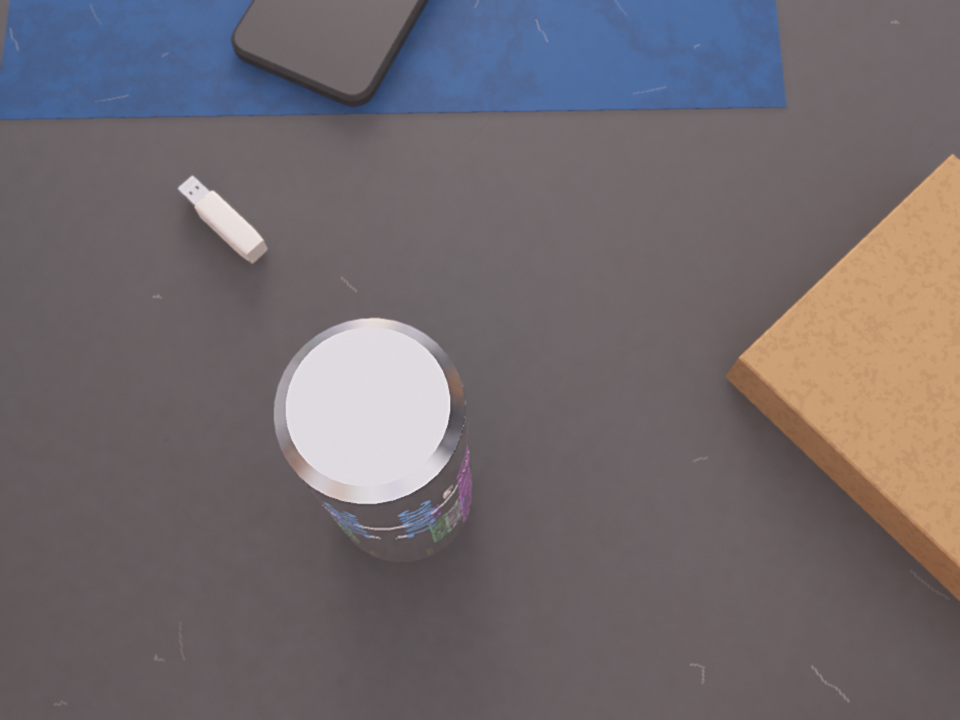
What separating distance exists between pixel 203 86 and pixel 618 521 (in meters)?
0.257

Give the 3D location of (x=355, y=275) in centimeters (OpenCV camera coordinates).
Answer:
(-5.1, -3.5, 46.3)

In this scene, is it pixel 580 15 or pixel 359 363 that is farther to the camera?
pixel 580 15

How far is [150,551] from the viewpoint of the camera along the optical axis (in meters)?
0.431

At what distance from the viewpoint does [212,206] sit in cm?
46.0

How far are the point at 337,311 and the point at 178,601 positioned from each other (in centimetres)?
12.9

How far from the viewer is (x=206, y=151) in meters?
0.481

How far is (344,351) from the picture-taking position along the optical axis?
31.3 cm

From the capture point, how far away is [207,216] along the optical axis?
18.07 inches

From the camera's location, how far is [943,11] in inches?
19.59

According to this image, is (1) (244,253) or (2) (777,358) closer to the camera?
(2) (777,358)

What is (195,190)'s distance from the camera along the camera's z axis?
46.5cm

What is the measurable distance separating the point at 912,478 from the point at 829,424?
0.035 meters

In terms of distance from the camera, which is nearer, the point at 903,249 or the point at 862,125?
the point at 903,249

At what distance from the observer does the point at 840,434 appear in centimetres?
41.4

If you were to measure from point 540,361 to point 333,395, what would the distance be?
15.7cm

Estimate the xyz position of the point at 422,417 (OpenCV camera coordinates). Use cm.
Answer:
(-1.6, 1.6, 30.7)
